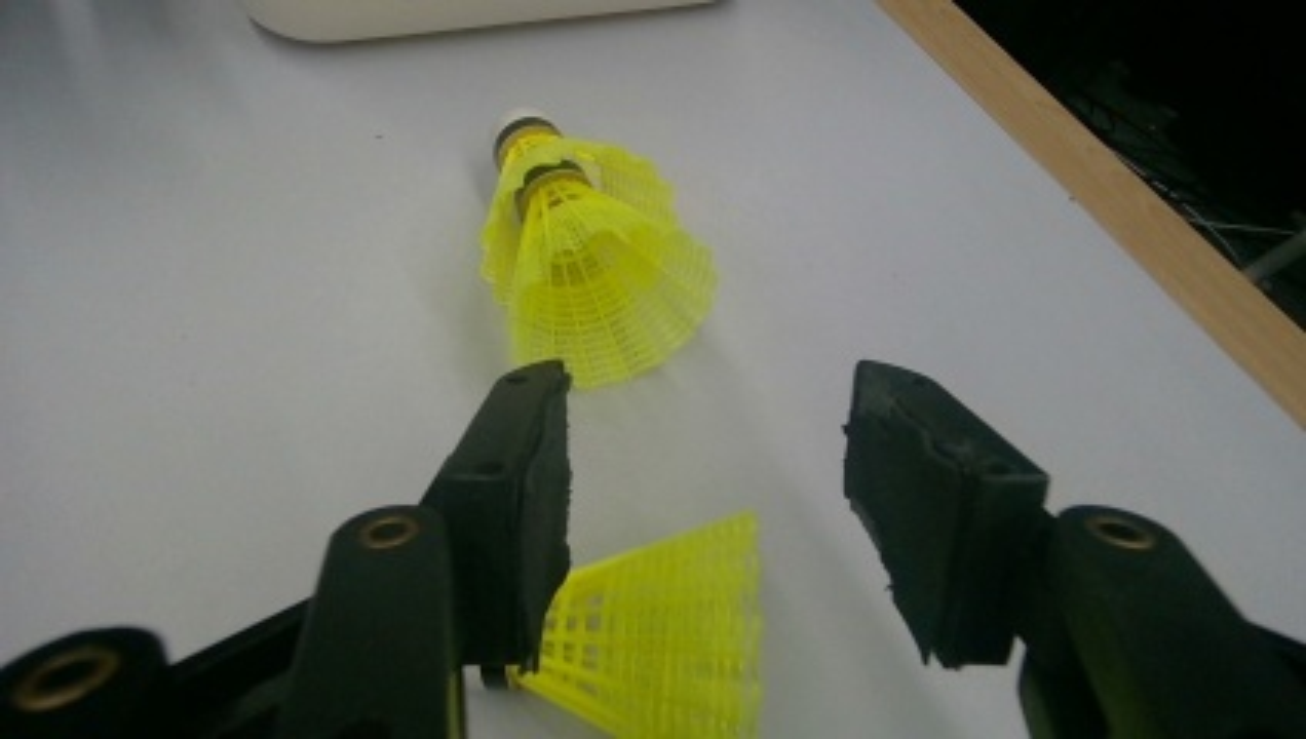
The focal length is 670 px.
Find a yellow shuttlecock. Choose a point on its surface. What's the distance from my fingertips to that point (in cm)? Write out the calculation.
Where the fingertips would meet: at (704, 420), depth ≈ 11.2 cm
Yellow shuttlecock: at (596, 269), depth ≈ 22.8 cm
Ahead = object depth − fingertip depth = 22.8 − 11.2 = 11.6 cm
Right of the fingertips ≈ -2.7 cm
Down from the fingertips ≈ -4.3 cm
Total distance = √(ahead² + right² + down²) = √(11.6² + (-2.7)² + (-4.3)²) = 12.7 cm
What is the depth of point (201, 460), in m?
0.181
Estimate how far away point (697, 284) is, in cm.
23.3
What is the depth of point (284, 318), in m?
0.208
